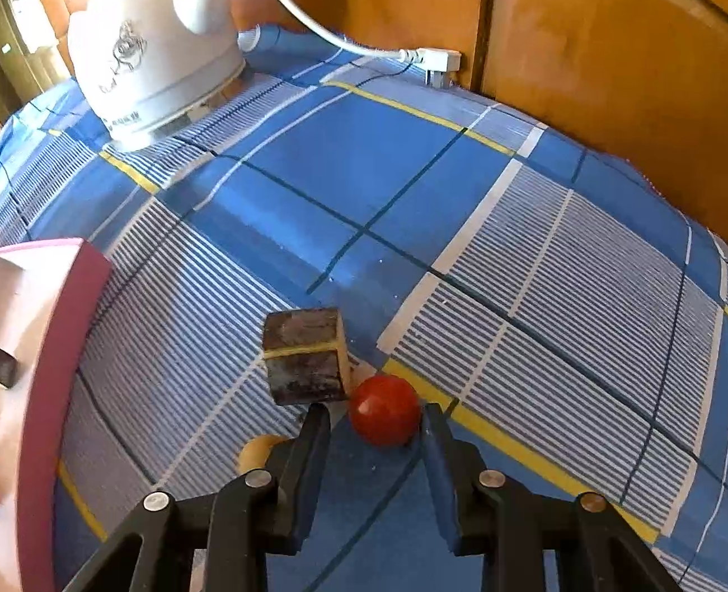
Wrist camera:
Order the surface at [443, 348] and the surface at [535, 165] by distance to the camera: which is closest?
The surface at [443, 348].
I'm trying to tell which is farther from the camera, the surface at [127, 558] or the surface at [524, 386].
The surface at [524, 386].
16 in: is the surface at [122, 261] farther than that from the camera?
No.
How far does the camera sit from the surface at [282, 247]? I need it in inches.
6.5 in.
What's the distance to the surface at [298, 280] from the camera position? I need it in inches.
6.2 in.
Tell me how far it is between the surface at [524, 386] and the surface at [127, 558]. I need it in inches.
5.8 in.
